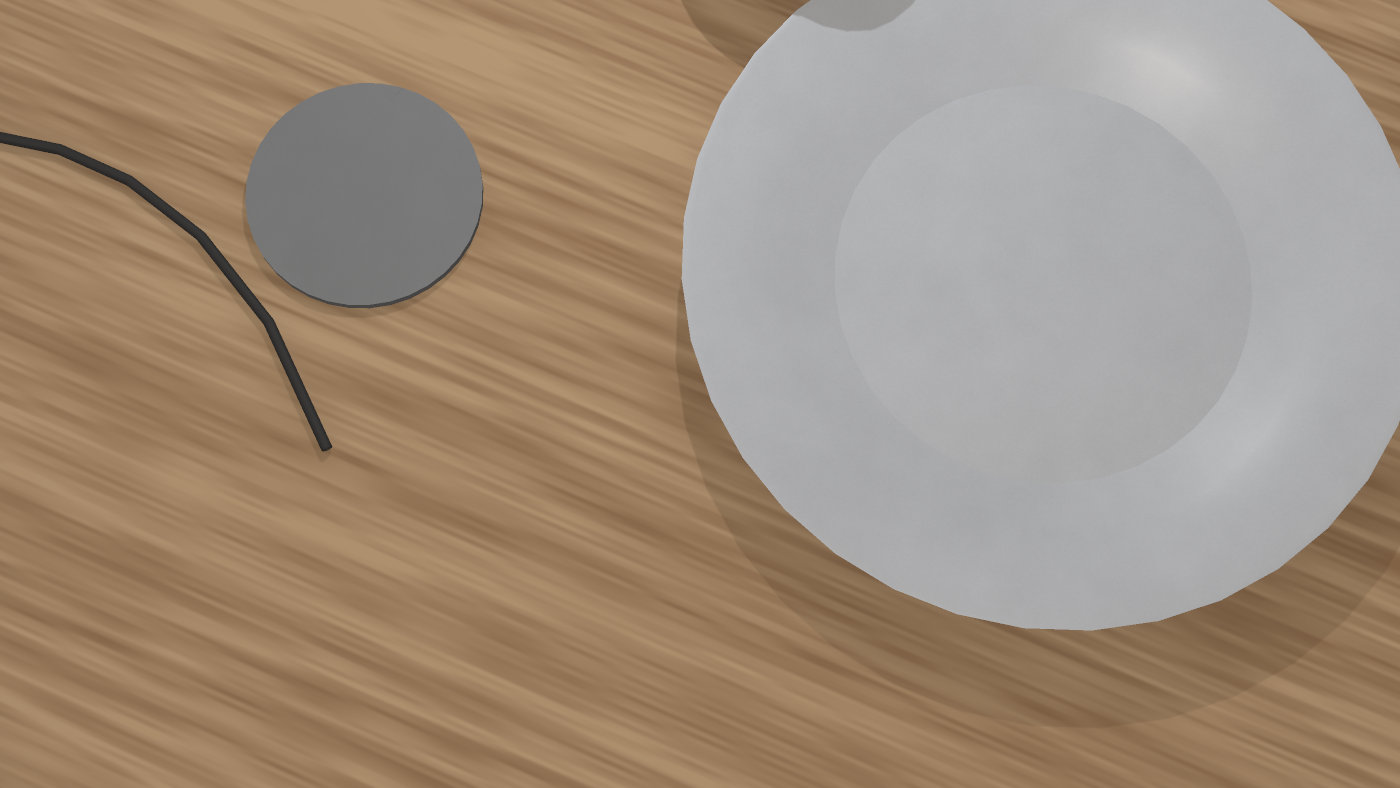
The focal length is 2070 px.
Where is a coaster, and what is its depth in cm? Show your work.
Location: (364, 195)
Edges: (246, 195), (482, 195)
Size in pixels = 482 - 246 = 236 px
True size: about 8.8 cm
Depth = focal length * true size / size in pixels = 2070 * 8.8 / 236 = 77.2 cm
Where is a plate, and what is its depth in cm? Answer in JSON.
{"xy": [1050, 296], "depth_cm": 76.4}
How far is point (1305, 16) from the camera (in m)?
0.799
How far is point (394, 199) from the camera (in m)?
0.770
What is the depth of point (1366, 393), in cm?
73.8
